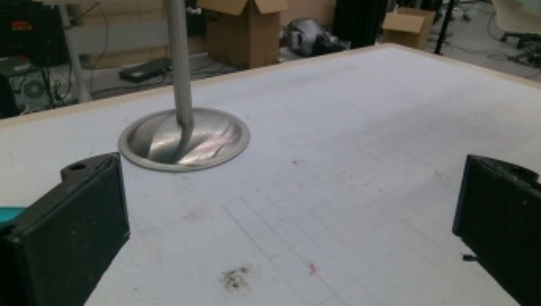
The z-distance from the camera to the spot at pixel (473, 267) is 26.1 cm.
The additional distance from the camera to the spot at pixel (333, 202), beyond the small dark stain at (237, 276), is 7.4 cm.
The distance from the small dark stain at (237, 276) to the spot at pixel (141, 97) is 34.6 cm.
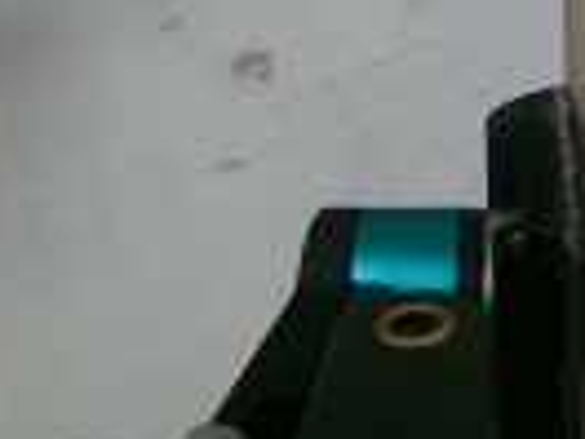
The z-distance from the camera to the spot at pixel (139, 405) is 32.1 cm.
The distance from the spot at pixel (139, 405) to the spot at pixel (157, 286) is 4.5 cm.
